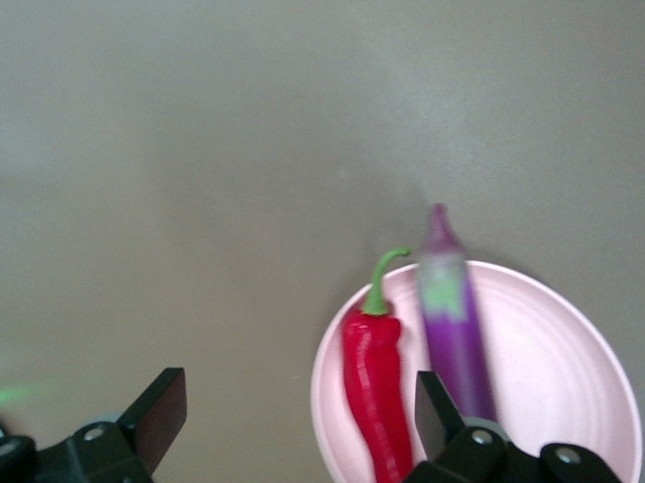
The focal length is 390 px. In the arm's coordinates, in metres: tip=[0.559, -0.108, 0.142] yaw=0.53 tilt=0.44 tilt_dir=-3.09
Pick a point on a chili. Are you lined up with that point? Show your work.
Chili: at (375, 388)
Spot straight below the gripper: (372, 353)
Gap right in the image ~ 0.000 m
Gap up in the image ~ -0.023 m
Image right, in the arm's axes = (cos(yaw), sin(yaw)) = (cos(0.53), sin(0.53)) = (0.863, 0.506)
Image up, in the arm's axes = (-sin(yaw), cos(yaw)) = (-0.506, 0.863)
Move = gap right * image right + gap up * image up = 0.000 * (0.863, 0.506) + (-0.023) * (-0.506, 0.863) = (0.012, -0.020) m
Goal = tip + move = (0.559, -0.108) + (0.012, -0.020) = (0.571, -0.128) m
Length of the move = sqrt(0.012**2 + (-0.020)**2) = 0.023 m
Lined up (within 0.02 m)? 0.023 >= 0.02, so no
